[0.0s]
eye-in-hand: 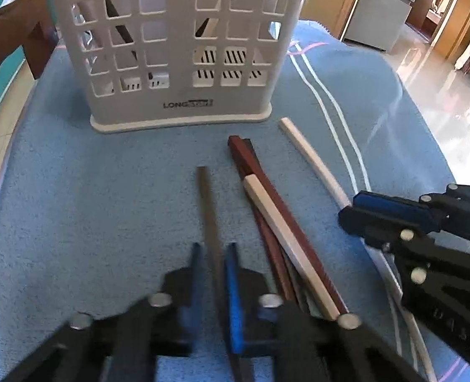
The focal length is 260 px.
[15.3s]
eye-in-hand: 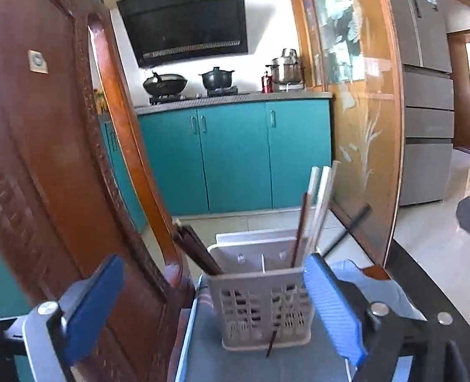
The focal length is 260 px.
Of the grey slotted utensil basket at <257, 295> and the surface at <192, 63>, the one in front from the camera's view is the grey slotted utensil basket at <257, 295>.
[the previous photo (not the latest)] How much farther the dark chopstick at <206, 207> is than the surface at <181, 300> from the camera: 3 inches.
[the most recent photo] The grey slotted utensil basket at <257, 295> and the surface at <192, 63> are 77 inches apart.
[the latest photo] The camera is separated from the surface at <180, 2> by 56 inches.
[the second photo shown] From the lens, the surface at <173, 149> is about 62 inches away.
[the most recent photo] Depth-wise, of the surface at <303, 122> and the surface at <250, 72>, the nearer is the surface at <303, 122>.
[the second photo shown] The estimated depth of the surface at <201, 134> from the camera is 61 inches.
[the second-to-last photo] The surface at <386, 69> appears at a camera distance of 9 inches.
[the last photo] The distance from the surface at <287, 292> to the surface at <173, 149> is 56 inches.
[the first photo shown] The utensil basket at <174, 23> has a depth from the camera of 4 inches.
